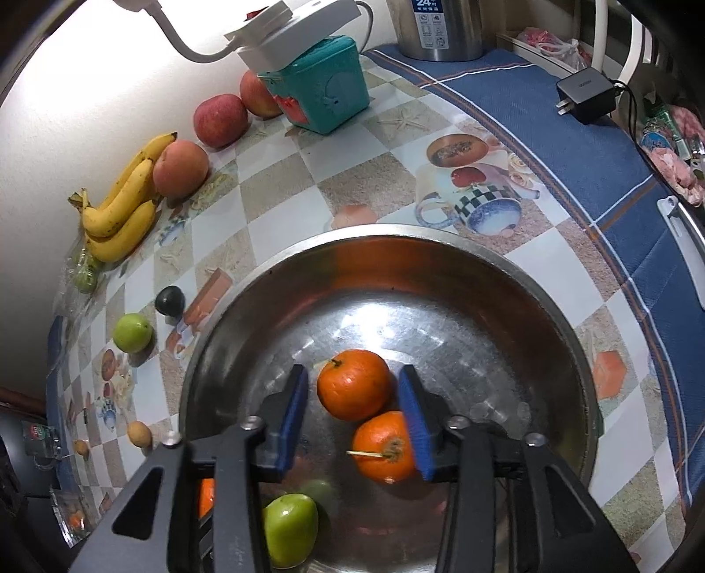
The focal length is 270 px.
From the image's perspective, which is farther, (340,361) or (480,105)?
(480,105)

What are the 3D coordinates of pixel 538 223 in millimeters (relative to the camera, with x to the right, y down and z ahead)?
(126, -54, 145)

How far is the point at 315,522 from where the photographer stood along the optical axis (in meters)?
0.114

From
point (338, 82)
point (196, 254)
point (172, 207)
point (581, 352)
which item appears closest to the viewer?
point (581, 352)

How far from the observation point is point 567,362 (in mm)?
94

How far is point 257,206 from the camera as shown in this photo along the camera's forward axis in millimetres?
217

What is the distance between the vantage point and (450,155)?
0.179 meters

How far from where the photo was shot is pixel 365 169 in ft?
0.645

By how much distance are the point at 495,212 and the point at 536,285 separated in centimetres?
7.3

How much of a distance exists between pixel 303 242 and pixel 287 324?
53 mm

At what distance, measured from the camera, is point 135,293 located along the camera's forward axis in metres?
0.245

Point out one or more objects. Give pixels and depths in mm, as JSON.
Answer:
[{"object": "steel bowl", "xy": [463, 260], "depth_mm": 125}]

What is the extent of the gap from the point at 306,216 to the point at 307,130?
4.89 inches

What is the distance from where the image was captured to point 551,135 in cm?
16.1

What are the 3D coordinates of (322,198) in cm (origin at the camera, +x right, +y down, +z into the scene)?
(-2.2, -8.2, 19.8)

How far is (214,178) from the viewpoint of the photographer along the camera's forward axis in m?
0.260

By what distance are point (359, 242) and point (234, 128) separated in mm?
269

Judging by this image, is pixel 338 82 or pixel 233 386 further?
pixel 338 82
